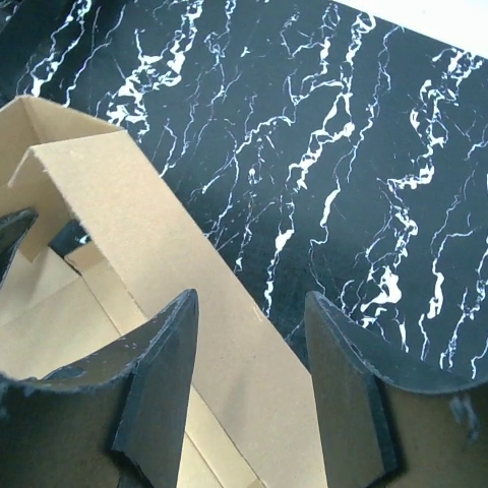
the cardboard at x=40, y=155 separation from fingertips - 13.5 cm
